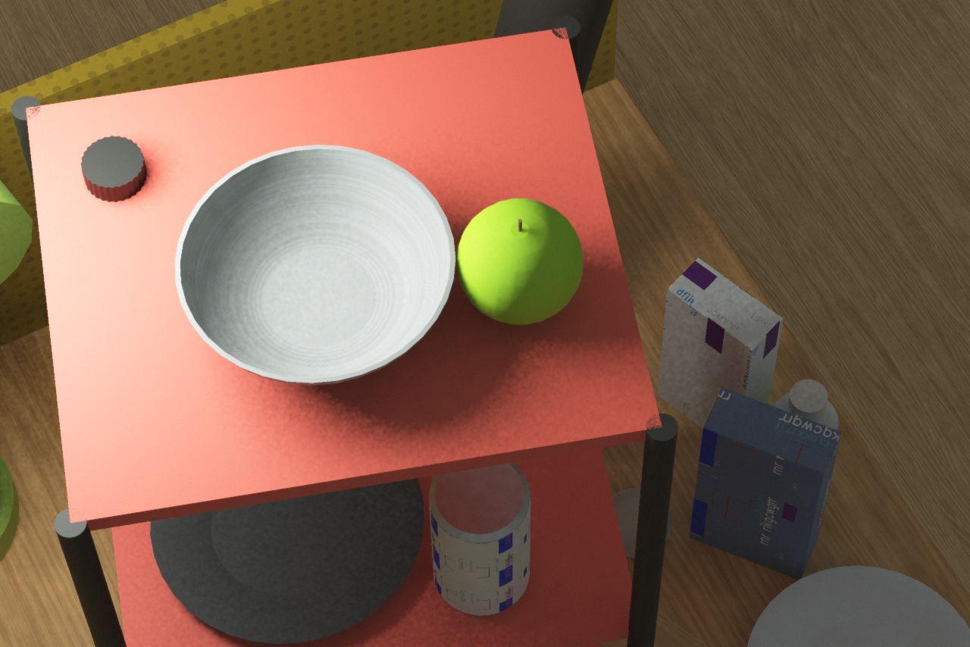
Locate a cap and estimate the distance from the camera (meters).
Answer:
[114, 168], 1.617 meters

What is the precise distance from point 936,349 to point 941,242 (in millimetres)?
145

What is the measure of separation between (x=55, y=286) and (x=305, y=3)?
1.934 feet

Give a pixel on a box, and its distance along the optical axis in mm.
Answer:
(762, 482), 2024 mm

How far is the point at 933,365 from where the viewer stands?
296.3cm

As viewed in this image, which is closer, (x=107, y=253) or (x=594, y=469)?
(x=107, y=253)

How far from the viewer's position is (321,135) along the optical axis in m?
1.648

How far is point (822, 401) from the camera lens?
2066 mm

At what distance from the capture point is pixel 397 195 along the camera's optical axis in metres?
1.586

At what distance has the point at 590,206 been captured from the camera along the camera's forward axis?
5.311 ft

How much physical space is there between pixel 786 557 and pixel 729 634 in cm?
7.7

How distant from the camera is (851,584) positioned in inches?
83.23

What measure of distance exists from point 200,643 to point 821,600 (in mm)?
567

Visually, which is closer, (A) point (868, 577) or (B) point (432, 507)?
(B) point (432, 507)

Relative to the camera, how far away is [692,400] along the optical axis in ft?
7.162

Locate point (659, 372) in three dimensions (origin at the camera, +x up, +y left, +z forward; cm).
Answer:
(-4.1, -14.6, 219.0)

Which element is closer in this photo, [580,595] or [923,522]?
[580,595]

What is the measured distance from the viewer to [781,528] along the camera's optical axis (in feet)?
6.800

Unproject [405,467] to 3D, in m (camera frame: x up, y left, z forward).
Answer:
(-0.084, 0.046, 1.528)
